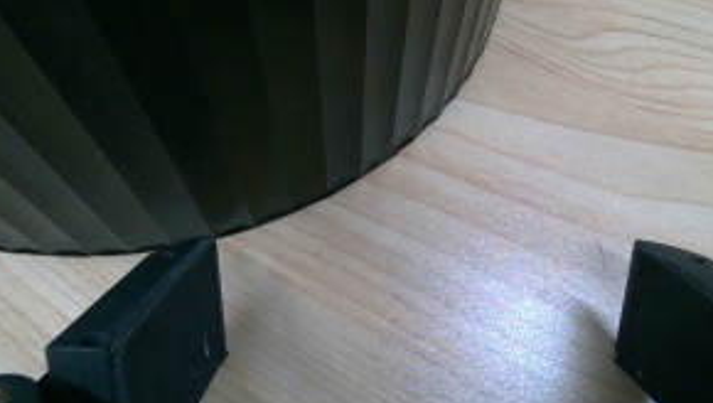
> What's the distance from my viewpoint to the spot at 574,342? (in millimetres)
100 millimetres
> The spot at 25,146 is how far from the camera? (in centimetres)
8.0 centimetres
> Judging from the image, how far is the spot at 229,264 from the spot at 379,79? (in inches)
1.9 inches
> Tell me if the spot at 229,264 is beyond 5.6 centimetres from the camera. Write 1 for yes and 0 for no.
1
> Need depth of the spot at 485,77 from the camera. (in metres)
0.138 metres
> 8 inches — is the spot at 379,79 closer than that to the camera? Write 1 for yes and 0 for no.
1
